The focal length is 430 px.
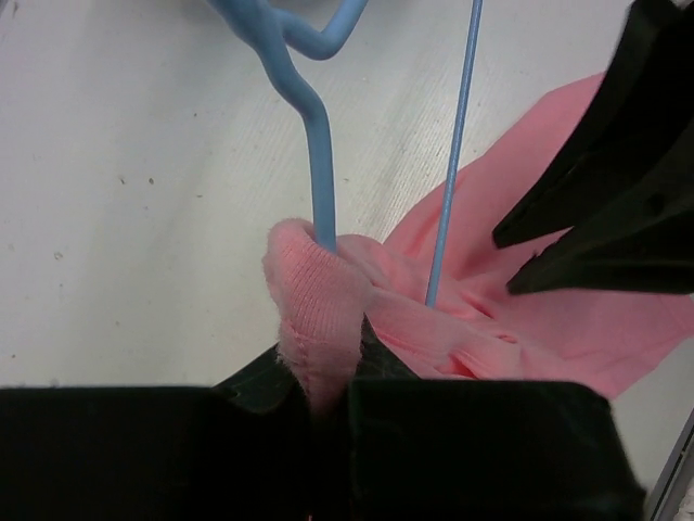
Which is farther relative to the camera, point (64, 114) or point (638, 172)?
point (64, 114)

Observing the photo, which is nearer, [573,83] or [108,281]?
[573,83]

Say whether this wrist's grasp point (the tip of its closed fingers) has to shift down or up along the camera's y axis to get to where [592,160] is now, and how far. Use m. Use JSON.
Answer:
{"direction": "up", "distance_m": 0.059}

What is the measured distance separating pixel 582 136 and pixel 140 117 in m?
0.35

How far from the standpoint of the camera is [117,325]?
37.0cm

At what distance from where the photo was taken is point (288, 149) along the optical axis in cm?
36.6

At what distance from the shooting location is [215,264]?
0.37 meters

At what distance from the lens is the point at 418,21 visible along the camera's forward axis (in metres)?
0.36

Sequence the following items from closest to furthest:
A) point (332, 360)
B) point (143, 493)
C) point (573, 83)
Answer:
point (143, 493), point (332, 360), point (573, 83)

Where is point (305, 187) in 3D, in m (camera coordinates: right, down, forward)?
(-0.036, -0.063, 0.363)

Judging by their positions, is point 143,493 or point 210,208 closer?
point 143,493

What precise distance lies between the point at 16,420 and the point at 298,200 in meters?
0.34

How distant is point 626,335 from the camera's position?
30.0 centimetres

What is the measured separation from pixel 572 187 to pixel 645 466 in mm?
276

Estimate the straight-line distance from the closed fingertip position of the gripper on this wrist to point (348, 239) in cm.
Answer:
20.6

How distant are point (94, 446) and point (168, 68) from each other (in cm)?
41.9

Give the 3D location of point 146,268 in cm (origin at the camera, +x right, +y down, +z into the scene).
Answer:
(-17.5, 0.7, 37.0)

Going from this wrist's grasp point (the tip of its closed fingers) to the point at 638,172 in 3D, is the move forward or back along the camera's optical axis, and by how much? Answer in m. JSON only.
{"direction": "forward", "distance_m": 0.028}

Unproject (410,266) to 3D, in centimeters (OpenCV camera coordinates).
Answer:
(4.9, 0.4, 33.8)

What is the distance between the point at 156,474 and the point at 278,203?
13.40 inches

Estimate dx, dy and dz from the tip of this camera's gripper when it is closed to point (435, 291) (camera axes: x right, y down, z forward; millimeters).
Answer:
(73, 7, 180)

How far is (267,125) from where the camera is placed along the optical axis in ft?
1.21

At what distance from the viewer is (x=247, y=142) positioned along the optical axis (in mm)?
370

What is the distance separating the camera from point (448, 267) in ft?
1.10

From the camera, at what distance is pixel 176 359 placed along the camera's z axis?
364 mm

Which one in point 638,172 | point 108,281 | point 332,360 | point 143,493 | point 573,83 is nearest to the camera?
point 143,493
